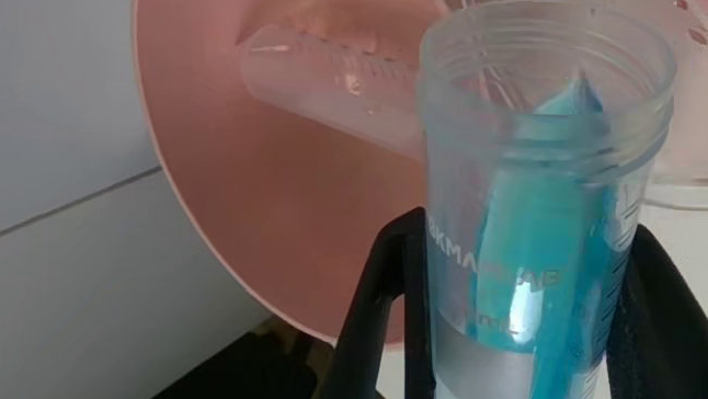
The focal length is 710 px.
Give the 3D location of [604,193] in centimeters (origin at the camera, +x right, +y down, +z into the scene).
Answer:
(3.3, -0.1, 9.0)

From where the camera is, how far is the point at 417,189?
28.3cm

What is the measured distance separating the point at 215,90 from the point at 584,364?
202 mm

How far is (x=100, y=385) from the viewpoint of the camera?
591mm

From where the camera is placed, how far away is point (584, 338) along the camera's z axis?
0.104 metres

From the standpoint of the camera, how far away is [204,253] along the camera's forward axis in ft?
1.882

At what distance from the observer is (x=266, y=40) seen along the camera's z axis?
26.1 cm

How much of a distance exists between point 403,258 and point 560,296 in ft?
0.094

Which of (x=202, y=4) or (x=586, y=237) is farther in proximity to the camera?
(x=202, y=4)

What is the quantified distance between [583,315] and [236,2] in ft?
0.645

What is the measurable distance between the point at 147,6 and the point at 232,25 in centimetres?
3.2

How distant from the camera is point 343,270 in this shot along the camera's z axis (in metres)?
0.273

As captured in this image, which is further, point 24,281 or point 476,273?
point 24,281

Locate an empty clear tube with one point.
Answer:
[331, 82]

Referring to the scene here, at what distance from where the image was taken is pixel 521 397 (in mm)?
109

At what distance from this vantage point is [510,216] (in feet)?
0.304

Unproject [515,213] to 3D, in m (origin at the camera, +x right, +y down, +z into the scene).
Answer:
(0.022, 0.002, 0.092)
